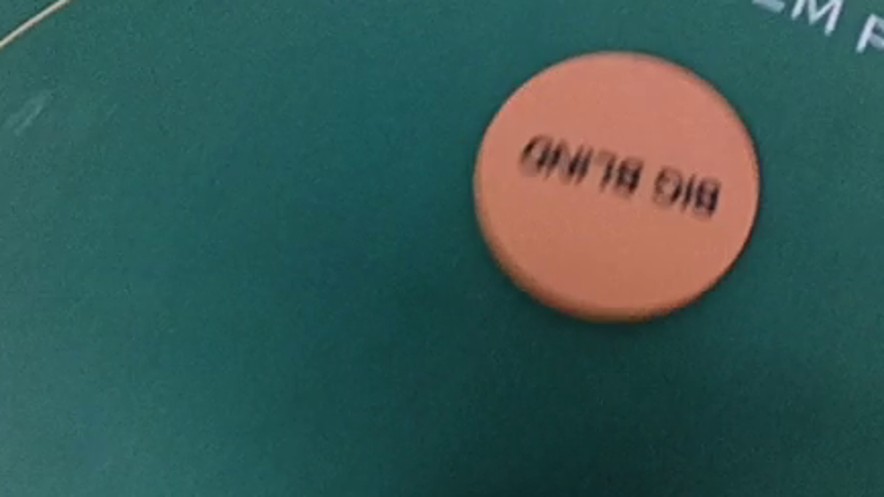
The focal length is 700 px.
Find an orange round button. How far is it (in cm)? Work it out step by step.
Location: (616, 176)
Edges: (475, 187), (758, 187)
Span in pixels = 758 − 475 = 283 px
Physical span ≈ 5.0 cm
Depth = focal length × physical span / span in pixels = 700 × 5.0 / 283 = 12.4 cm
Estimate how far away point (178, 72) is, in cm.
13.0
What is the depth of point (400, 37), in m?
0.130
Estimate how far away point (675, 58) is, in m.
0.129
